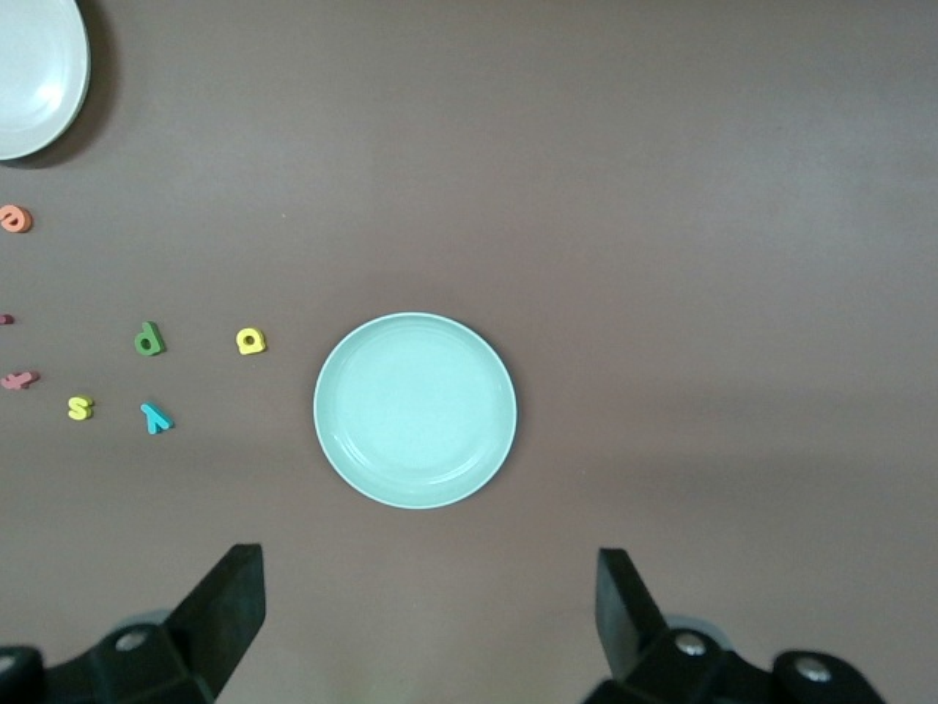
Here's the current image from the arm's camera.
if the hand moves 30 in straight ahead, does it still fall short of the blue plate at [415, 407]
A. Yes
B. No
B. No
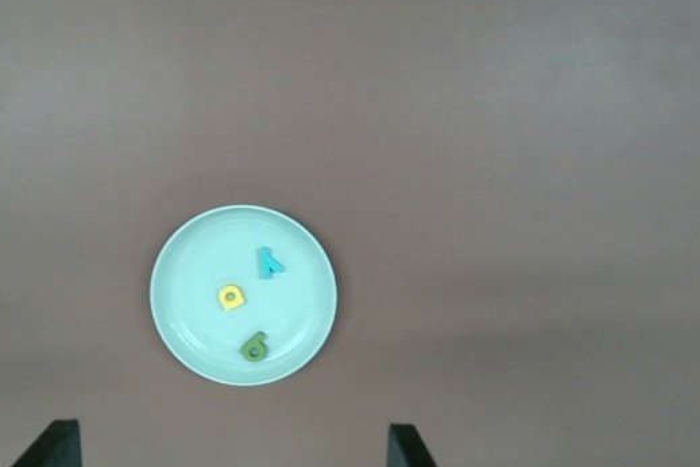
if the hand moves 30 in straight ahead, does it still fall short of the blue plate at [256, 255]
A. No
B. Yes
A. No
